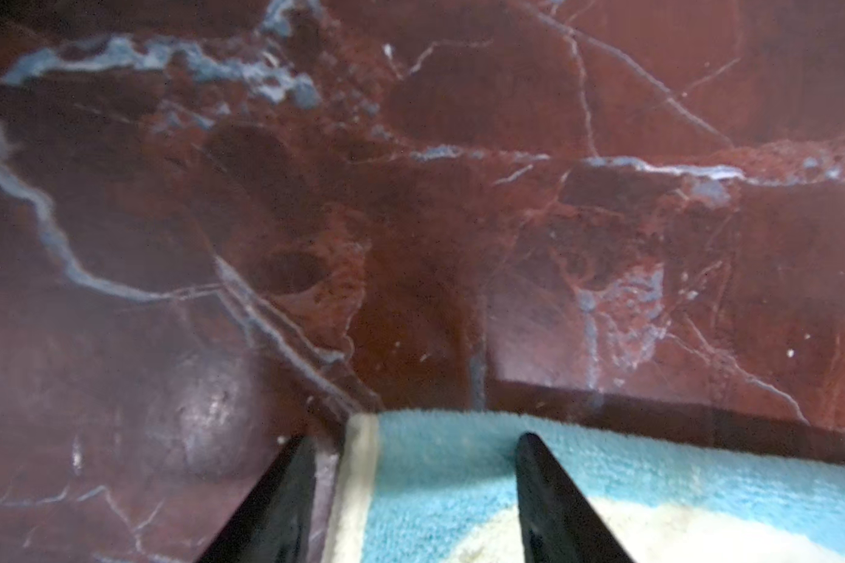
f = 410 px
Should you shift left or right to be lined up with the towel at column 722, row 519?
right
What vertical jog, in the tool frame, puts the fingertips in line with the towel, in inches? Leave out the unit. Count down as positive.
+1.0
please estimate depth for the towel
Report lengths in inches. Leave out the unit.
4.3
